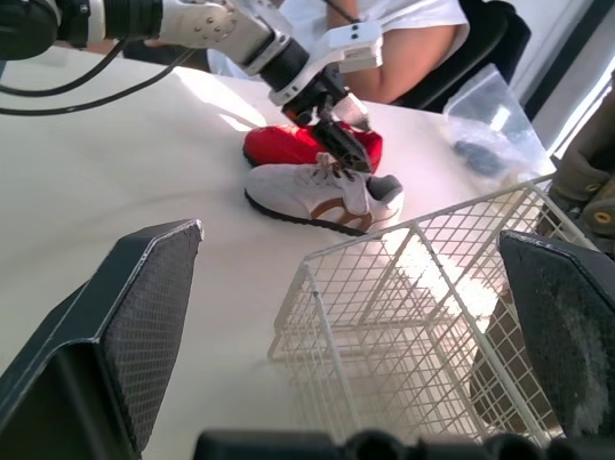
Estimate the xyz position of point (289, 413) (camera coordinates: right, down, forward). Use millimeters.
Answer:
(-12, 127, 310)

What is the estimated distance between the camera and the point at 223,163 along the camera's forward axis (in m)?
0.492

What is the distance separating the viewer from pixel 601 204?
0.228 m

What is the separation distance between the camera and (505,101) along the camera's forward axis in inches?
25.07

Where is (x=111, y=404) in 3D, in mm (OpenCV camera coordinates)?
(-28, 25, 65)

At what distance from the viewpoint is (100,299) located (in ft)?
0.215

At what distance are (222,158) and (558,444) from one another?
478 mm

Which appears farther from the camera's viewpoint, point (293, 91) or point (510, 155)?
point (510, 155)

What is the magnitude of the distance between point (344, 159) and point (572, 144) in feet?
0.701

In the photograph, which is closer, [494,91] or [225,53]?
[225,53]

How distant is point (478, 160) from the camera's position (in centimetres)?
67.1

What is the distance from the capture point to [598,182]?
24.0cm

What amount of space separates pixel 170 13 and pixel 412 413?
341 mm

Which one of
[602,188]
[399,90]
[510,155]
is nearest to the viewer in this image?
[602,188]

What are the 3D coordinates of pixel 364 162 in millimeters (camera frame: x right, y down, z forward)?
(55, -65, 428)

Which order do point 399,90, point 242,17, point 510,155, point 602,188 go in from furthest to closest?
point 399,90 > point 510,155 > point 242,17 > point 602,188

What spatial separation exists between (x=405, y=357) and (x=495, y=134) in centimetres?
43.2

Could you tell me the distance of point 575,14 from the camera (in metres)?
1.042

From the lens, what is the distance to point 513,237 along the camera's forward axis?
94 mm

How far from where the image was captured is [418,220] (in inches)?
10.40

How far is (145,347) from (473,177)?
2.122ft

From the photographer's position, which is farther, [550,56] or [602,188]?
[550,56]

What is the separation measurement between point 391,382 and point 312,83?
0.262 metres
